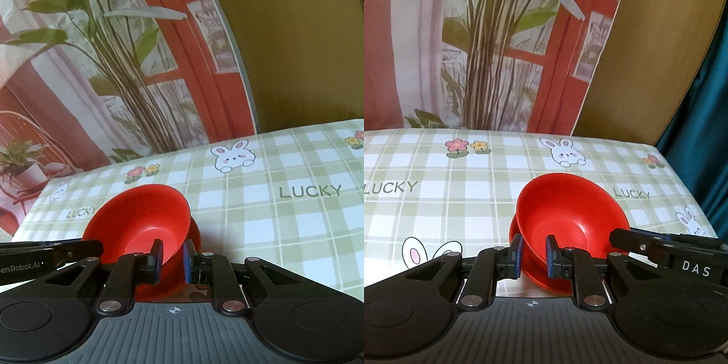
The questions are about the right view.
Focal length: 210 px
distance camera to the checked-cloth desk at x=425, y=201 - 25 cm
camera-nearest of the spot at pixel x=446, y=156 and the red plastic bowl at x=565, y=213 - The red plastic bowl at x=565, y=213
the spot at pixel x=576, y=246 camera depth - 21 cm
